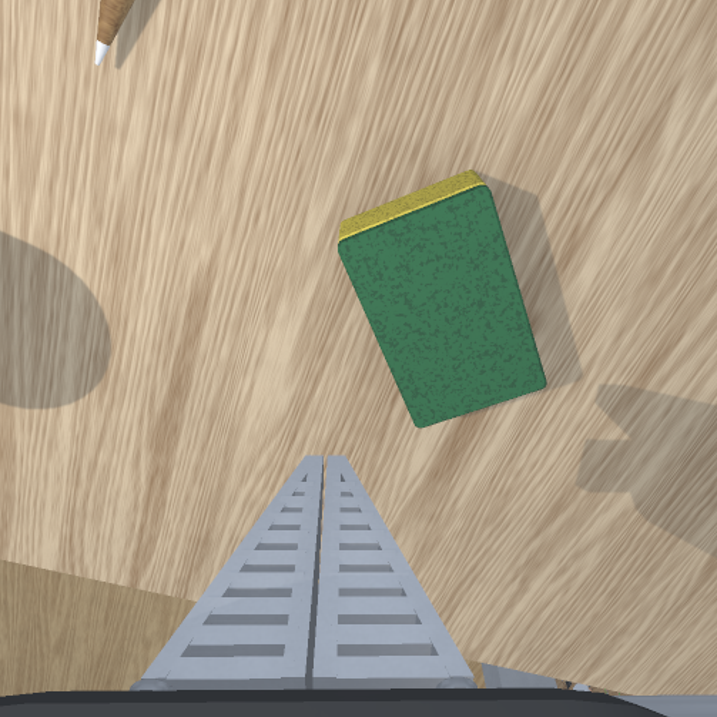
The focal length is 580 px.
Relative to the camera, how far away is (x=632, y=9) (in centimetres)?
20.1

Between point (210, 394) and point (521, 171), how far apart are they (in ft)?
0.561

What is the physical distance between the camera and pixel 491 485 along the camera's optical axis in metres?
0.307

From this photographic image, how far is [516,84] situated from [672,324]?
5.05 inches

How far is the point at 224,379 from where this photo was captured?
276 millimetres

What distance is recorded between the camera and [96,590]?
1.667 metres

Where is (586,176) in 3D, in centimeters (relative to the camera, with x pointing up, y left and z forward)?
(7.2, -9.0, 22.9)

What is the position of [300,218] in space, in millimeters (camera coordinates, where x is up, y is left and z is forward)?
(57, 24, 238)

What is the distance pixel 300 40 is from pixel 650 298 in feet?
0.588

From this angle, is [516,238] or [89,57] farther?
[516,238]

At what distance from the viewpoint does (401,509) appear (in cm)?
31.6

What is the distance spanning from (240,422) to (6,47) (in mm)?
177

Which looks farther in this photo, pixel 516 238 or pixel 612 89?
pixel 516 238

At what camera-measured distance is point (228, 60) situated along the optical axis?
21.0cm

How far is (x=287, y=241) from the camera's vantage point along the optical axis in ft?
0.796

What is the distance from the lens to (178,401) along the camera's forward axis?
28.2 centimetres

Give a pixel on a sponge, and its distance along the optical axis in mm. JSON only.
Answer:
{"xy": [444, 298], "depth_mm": 220}
